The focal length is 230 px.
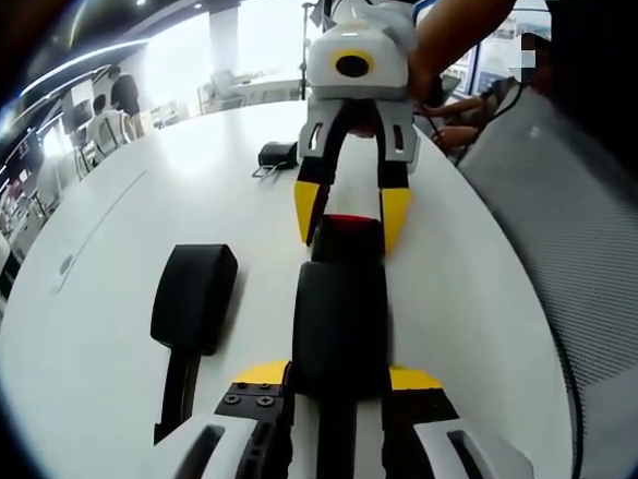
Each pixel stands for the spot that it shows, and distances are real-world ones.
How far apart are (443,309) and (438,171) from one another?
0.223m

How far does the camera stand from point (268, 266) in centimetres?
18.1

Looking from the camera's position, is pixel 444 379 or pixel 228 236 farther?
pixel 228 236

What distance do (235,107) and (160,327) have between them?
219.3 cm

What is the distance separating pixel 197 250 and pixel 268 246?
0.207 ft

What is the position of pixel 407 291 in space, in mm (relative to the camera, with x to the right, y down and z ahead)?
(65, 38, 159)

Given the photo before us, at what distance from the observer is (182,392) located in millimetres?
106

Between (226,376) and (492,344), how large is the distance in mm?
186

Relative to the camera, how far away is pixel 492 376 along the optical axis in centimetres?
10.3

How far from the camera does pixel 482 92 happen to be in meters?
0.721

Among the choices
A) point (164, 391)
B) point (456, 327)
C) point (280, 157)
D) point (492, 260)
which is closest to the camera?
point (164, 391)

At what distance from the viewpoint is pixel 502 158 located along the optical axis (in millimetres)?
219

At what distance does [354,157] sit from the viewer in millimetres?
314

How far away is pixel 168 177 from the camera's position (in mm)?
321

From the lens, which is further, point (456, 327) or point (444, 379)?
point (456, 327)

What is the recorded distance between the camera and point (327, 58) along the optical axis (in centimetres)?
12.7

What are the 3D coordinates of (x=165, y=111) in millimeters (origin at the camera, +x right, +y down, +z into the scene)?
(-2465, -2065, 2656)

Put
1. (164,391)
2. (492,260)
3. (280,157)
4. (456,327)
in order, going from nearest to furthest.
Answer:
(164,391), (456,327), (492,260), (280,157)

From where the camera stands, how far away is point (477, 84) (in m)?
1.262

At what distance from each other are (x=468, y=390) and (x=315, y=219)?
170 mm

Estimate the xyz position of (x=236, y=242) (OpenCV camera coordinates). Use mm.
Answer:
(-76, 2, 202)

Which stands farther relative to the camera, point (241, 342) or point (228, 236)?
point (228, 236)

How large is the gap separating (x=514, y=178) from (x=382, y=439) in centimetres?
30.1
